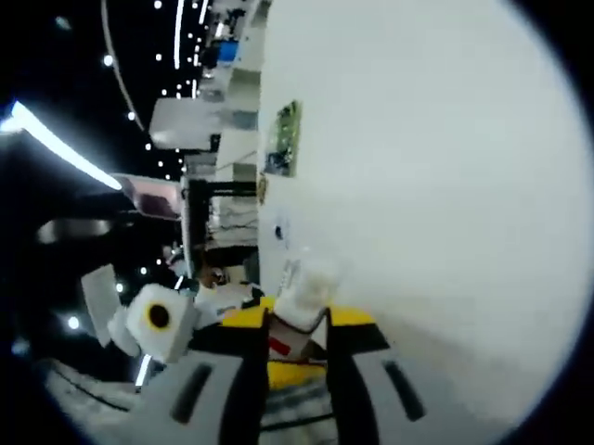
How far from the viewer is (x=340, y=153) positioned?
0.16 m

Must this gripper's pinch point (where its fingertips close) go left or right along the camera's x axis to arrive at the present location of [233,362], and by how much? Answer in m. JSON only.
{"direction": "left", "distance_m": 0.033}

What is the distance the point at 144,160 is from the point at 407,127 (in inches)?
206.08

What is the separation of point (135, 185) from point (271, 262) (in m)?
0.47

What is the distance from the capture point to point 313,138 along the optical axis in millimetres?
201

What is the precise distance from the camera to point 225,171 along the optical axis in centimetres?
172.6

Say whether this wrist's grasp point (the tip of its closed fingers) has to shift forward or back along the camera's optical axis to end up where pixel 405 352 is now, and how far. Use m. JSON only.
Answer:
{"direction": "back", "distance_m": 0.035}

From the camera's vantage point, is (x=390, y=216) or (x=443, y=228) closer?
(x=443, y=228)

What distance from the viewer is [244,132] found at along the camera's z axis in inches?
69.99

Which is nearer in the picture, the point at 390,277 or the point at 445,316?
the point at 445,316

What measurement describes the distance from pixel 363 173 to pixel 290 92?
0.691 feet

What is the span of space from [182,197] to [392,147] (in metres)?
0.47

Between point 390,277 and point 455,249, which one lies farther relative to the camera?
point 390,277

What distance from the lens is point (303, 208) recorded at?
0.745ft

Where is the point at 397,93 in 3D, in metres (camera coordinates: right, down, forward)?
(0.067, -0.086, 0.096)

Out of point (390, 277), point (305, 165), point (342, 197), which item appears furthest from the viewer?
point (305, 165)

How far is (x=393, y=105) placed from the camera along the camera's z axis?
0.334 ft

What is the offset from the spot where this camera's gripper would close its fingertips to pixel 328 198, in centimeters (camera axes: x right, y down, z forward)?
(1.7, -7.6, 5.2)

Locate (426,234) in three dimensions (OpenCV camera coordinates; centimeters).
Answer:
(7.2, 0.7, 9.1)

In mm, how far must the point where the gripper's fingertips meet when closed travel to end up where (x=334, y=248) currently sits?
58

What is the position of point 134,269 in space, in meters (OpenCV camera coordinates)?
(-3.539, 1.048, 3.011)

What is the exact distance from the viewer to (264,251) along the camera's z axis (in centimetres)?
37.6

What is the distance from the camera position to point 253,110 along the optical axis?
317.8cm

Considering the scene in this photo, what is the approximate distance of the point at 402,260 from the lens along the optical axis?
106 millimetres

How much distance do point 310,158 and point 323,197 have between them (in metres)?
0.05

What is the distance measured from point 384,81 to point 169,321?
265 millimetres

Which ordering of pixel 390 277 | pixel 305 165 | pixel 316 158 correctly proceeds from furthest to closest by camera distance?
pixel 305 165, pixel 316 158, pixel 390 277
